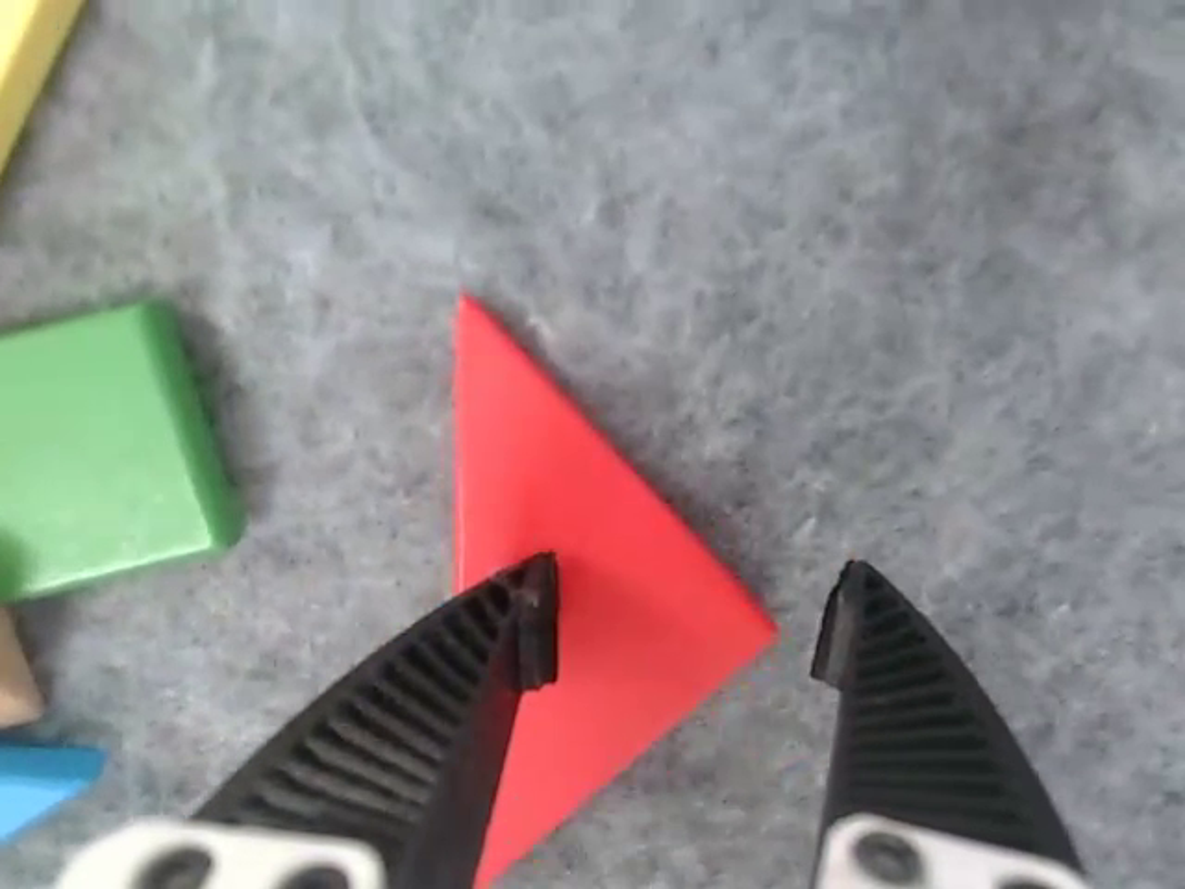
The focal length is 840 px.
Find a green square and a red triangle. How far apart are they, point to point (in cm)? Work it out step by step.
Green square: pixel (102, 454), depth ≈ 11.1 cm
Red triangle: pixel (573, 539), depth ≈ 12.3 cm
Gap across the image ≈ 6.3 cm
Depth gap = 12.3 − 11.1 = 1.2 cm
Straight-line distance = √(gap across the image² + depth gap²) = √(6.3² + 1.2²) = 6.4 cm
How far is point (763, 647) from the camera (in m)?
0.13
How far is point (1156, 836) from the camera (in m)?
0.14
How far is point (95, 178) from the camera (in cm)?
10.9
